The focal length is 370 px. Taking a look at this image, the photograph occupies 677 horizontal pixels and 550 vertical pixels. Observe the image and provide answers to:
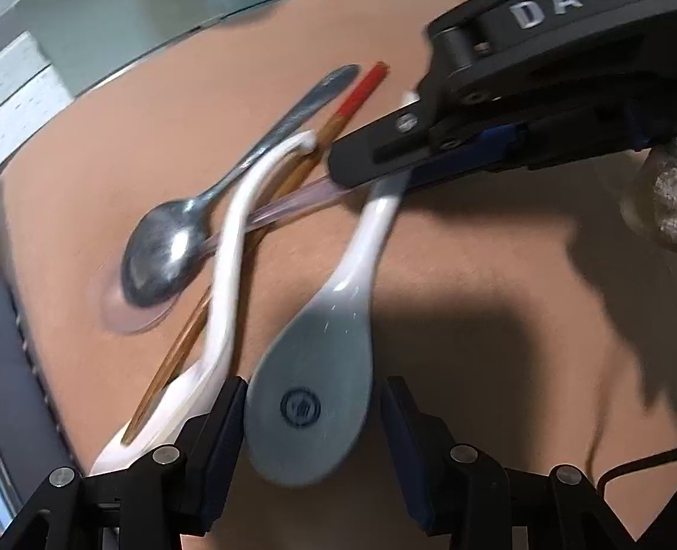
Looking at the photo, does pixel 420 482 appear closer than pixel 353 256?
Yes

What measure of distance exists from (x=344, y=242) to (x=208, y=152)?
0.080 meters

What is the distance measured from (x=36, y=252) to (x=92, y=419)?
3.95 inches

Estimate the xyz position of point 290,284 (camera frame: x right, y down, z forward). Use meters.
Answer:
(-0.019, 0.004, 0.145)

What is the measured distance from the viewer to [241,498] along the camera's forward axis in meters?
0.123

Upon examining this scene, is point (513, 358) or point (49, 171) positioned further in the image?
point (49, 171)

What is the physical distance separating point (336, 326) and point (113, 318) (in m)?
0.102

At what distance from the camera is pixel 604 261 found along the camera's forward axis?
0.498 feet

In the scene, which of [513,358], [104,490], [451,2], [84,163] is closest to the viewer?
[104,490]

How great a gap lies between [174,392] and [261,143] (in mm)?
116

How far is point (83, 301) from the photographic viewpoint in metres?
0.145

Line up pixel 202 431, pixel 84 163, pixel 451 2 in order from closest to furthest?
pixel 202 431 < pixel 84 163 < pixel 451 2

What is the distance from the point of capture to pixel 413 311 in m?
0.142

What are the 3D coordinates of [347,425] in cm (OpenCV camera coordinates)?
(0.4, 5.2, 11.8)

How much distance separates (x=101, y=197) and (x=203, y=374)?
11.3 centimetres

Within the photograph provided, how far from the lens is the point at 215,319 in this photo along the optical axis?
0.126 metres

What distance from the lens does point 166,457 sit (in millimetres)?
67

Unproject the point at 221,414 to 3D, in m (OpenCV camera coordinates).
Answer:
(-0.032, 0.038, 0.090)

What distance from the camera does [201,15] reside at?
21.8 centimetres

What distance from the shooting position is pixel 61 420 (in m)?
0.131

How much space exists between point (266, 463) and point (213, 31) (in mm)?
242

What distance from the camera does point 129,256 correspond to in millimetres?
145

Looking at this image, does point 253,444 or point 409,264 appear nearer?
point 253,444
